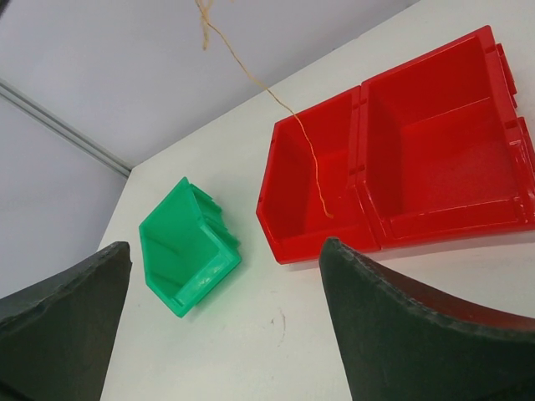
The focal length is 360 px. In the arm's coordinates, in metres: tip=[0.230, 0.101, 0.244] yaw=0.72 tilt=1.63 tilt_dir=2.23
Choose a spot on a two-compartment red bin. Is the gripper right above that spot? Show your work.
Two-compartment red bin: pixel (358, 167)
Spot straight below the gripper: (436, 384)
Error right in the image ≈ 0.024 m, ignoring height (the point only appears left of the landing spot because of the viewpoint)
Error up in the image ≈ 0.167 m
Image right, in the arm's axes = (cos(yaw), sin(yaw)) = (cos(0.72), sin(0.72)) = (0.752, 0.659)
Image up, in the arm's axes = (-sin(yaw), cos(yaw)) = (-0.659, 0.752)
Move = error right * image right + error up * image up = 0.024 * (0.752, 0.659) + 0.167 * (-0.659, 0.752) = (-0.092, 0.141) m
Target = tip + move = (0.230, 0.101) + (-0.092, 0.141) = (0.138, 0.242) m
Distance to move = sqrt((-0.092)^2 + 0.141^2) = 0.168 m
Lined up (within 0.02 m)? 0.168 >= 0.02, so no
